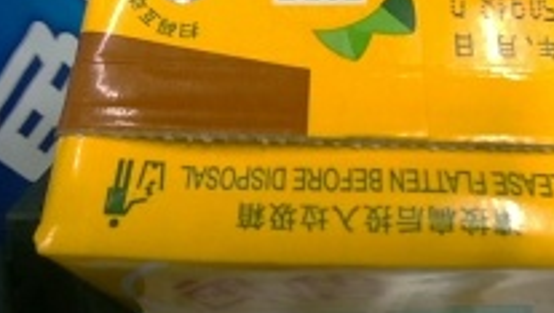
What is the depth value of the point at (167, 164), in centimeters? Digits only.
6.6
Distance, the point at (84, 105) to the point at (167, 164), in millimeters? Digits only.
13
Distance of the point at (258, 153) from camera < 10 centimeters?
yes
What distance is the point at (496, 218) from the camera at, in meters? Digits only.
0.062
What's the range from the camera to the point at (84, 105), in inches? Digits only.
2.8
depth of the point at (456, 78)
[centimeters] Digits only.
6.7
